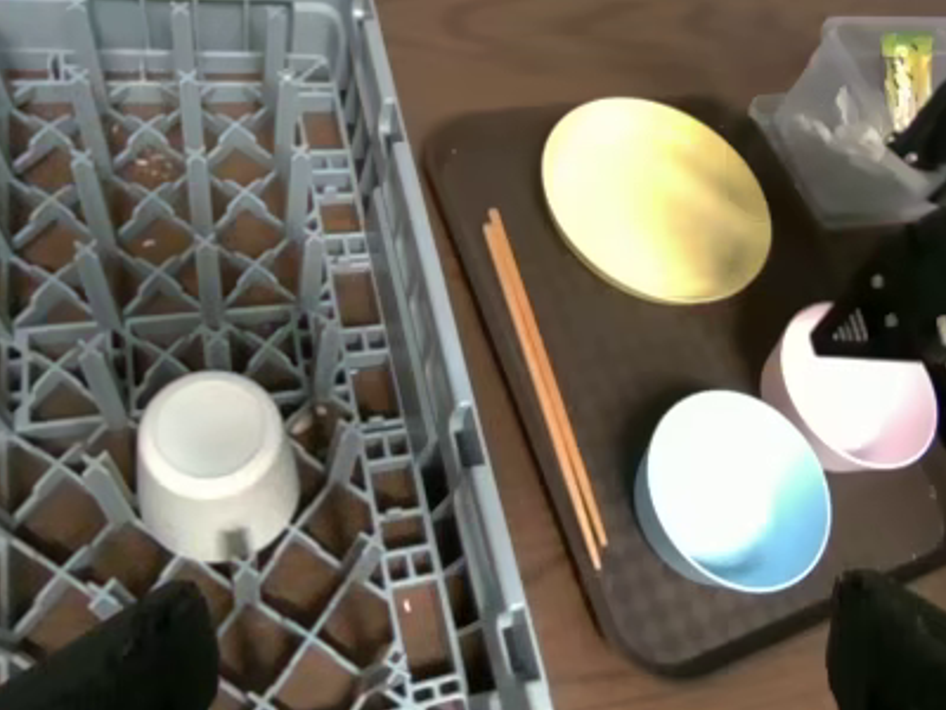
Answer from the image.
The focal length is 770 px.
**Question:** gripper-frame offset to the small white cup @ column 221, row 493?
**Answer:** It's 11.6 cm to the left, 12.0 cm down and 18.3 cm forward.

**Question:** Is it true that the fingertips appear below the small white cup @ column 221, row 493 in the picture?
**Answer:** Yes.

